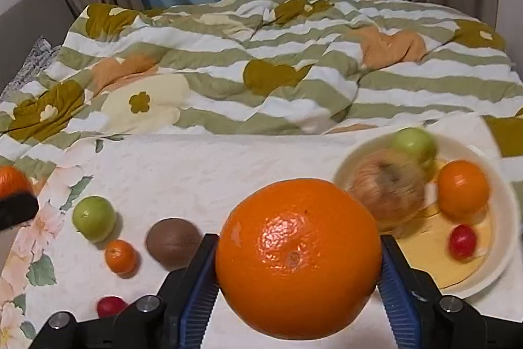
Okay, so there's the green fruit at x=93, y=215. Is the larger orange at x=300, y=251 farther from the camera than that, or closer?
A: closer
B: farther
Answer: A
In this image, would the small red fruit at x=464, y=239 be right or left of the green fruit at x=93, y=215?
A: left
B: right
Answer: B
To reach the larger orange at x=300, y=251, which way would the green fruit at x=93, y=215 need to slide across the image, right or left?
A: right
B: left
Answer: A
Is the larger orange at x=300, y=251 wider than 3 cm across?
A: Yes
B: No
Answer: A
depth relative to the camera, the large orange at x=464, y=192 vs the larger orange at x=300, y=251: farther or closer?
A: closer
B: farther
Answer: B
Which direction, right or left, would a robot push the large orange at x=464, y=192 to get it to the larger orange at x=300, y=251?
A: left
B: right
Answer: A
